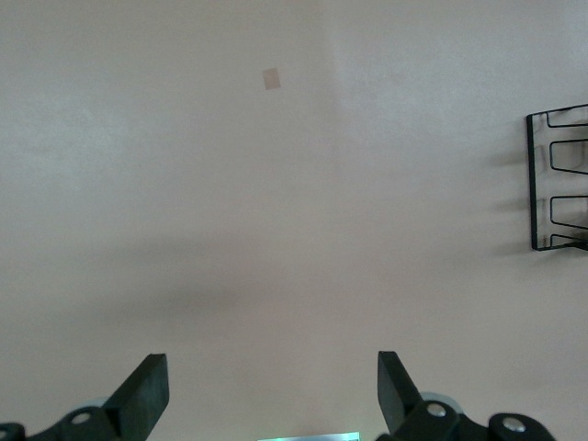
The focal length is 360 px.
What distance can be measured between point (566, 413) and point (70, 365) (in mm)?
915

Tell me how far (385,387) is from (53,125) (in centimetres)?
64.2

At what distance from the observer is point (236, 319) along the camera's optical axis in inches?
24.52

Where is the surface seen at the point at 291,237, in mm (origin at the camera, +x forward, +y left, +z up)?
(598, 9, -22)

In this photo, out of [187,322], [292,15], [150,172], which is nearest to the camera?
[292,15]

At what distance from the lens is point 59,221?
59.2 centimetres

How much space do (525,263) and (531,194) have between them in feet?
0.390

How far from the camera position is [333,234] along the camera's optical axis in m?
0.598

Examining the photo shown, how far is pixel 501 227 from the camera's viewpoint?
597mm

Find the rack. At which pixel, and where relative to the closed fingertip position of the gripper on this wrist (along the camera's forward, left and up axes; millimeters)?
(557,179), offset (419, -441, 137)

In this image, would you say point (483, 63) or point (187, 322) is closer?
point (483, 63)

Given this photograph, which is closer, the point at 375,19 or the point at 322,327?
the point at 375,19

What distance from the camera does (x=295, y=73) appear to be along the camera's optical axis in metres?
0.553

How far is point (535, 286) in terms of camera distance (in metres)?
0.615

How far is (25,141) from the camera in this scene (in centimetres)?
56.9

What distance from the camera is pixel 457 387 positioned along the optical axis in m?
0.647

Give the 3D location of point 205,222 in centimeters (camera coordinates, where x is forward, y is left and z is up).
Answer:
(59.3, 15.2, 0.3)

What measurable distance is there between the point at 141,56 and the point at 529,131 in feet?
2.053
